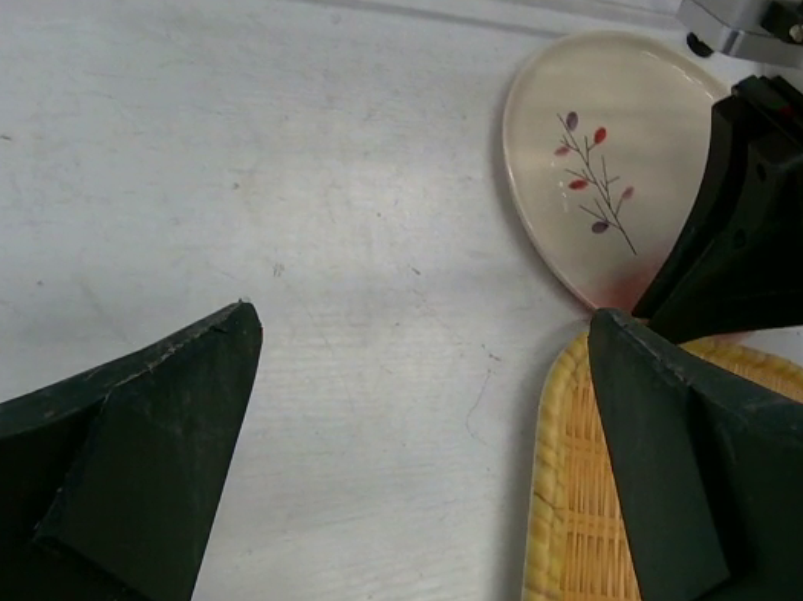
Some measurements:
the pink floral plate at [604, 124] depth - 36.8 centimeters
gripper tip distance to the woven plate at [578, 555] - 17.6 centimeters
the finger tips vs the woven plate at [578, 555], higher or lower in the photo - Higher
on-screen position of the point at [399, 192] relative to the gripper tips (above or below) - Above
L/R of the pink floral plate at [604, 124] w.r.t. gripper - Right
